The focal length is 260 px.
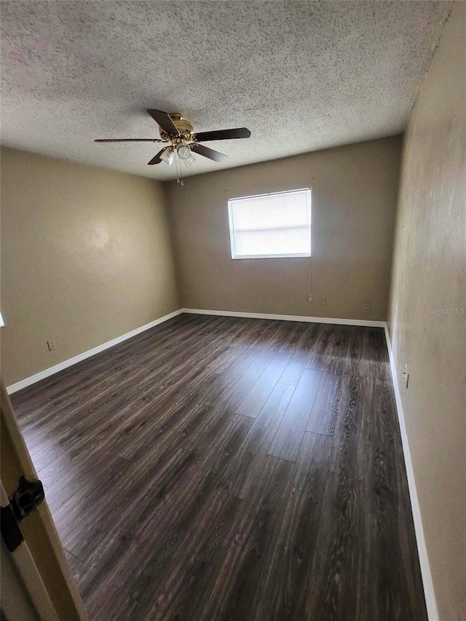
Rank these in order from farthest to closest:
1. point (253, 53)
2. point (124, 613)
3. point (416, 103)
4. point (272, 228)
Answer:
point (272, 228) → point (416, 103) → point (253, 53) → point (124, 613)

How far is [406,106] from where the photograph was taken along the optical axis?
7.60 ft

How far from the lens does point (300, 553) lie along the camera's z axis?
1.23 metres

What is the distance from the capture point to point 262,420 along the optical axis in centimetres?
213

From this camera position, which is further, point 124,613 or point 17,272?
point 17,272

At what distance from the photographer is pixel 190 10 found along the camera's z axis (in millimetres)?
1191

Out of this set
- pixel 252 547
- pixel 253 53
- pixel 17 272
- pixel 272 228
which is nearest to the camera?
pixel 252 547

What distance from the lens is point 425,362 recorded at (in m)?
1.35

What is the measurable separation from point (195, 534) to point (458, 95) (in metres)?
2.32

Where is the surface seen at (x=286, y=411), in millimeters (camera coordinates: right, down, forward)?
(455, 861, 2215)

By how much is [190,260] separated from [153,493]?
13.1 ft

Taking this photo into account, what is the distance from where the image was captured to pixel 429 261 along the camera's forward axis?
139 centimetres

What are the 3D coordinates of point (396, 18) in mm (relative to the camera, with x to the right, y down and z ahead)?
(824, -1471, 1312)

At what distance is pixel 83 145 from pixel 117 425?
2.84 m

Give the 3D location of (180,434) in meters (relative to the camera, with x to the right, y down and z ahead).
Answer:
(-0.41, 0.98, 2.05)

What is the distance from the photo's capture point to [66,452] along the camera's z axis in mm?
1971

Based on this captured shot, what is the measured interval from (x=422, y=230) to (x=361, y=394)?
1.46m

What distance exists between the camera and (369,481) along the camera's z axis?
1.55m

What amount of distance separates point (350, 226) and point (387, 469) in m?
3.04

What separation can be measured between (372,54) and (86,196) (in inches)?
134

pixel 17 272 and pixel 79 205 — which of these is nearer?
pixel 17 272

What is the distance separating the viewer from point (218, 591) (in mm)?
1127

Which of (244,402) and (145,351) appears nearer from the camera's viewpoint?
(244,402)
